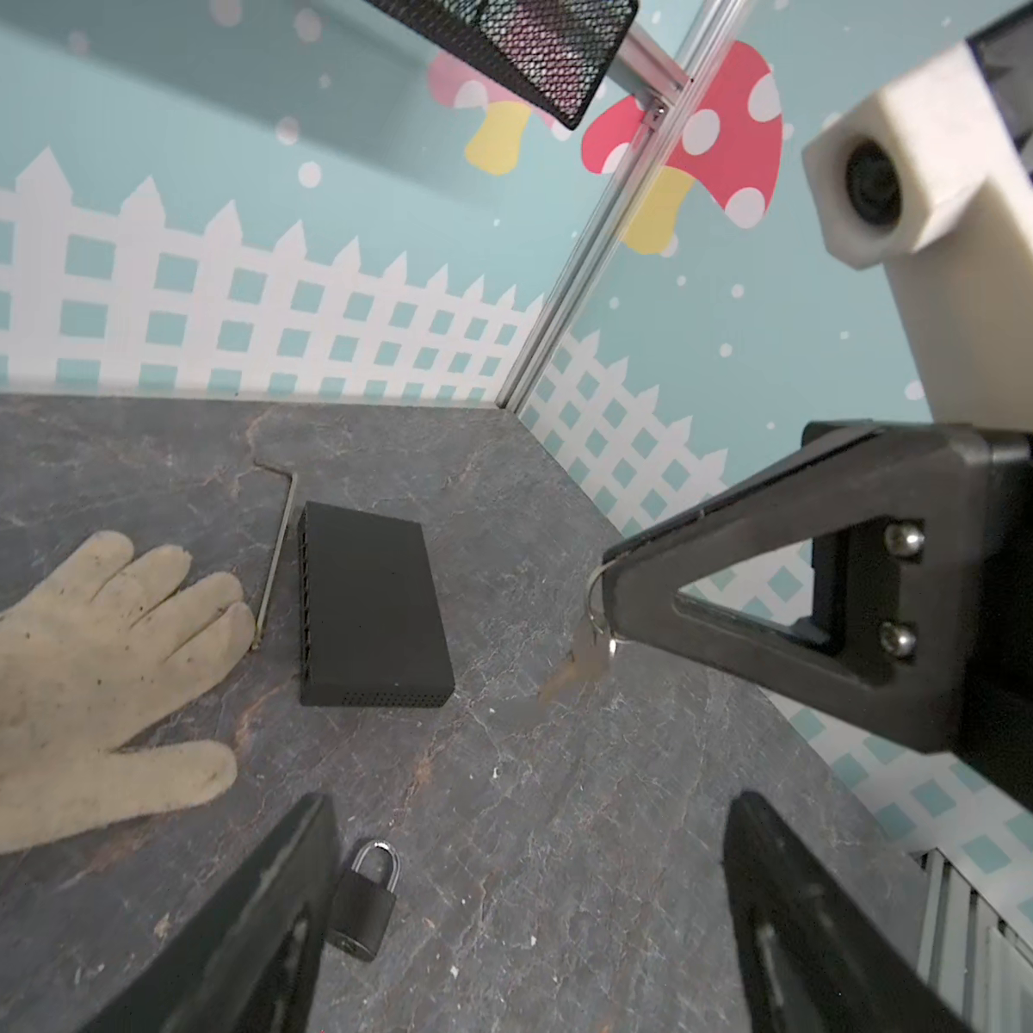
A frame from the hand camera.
Which direction in the image, down or up, should the black box located at (371,621) be moved toward the black padlock?
A. down B. up
A.

To sit in the horizontal centre of the image, should the black padlock move right or left?
A. right B. left
A.

Would the black box located at (371,621) be too wide to fit between fingers spread 20 centimeters apart?
A. No B. Yes
A.

